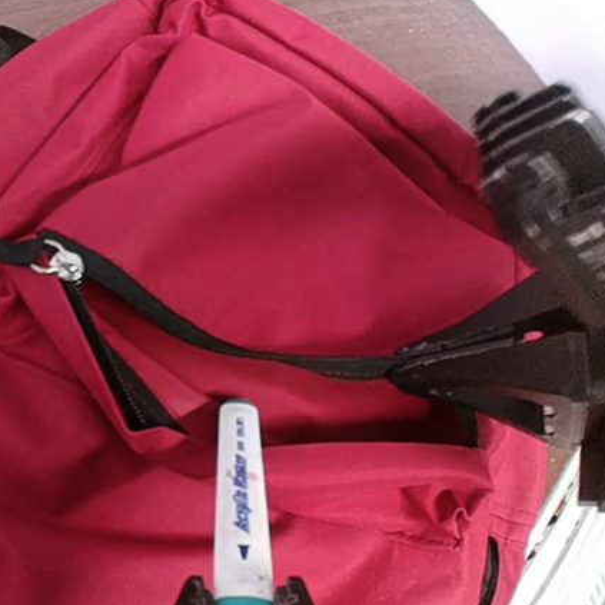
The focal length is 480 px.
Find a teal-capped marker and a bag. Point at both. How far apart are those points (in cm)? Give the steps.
Teal-capped marker: at (243, 561), depth ~ 9.8 cm
Bag: at (205, 208), depth ~ 18.0 cm
Gap across the image ~ 10.2 cm
Depth gap = 18.0 - 9.8 = 8.2 cm
Distance = sqrt(gap across the image**2 + depth gap**2) = sqrt(10.2**2 + 8.2**2) = 13.1 cm
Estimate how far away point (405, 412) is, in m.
0.195
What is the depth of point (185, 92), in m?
0.201
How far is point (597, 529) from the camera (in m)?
0.296
